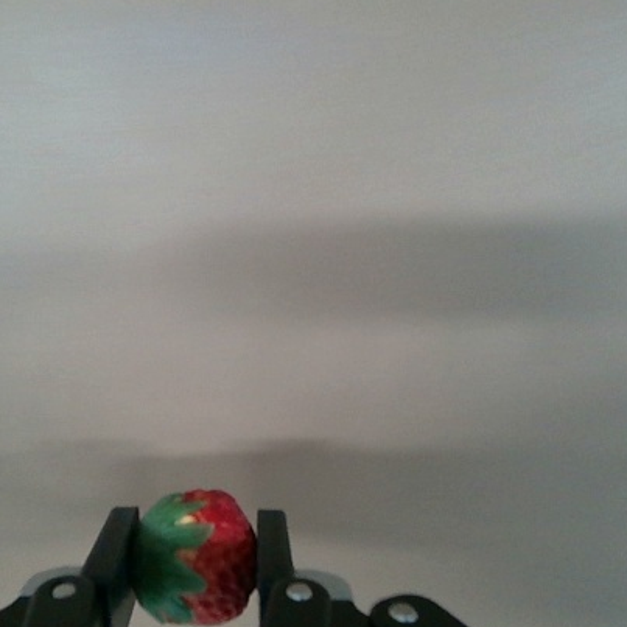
### gripper aperture needed for the strawberry?
28 millimeters

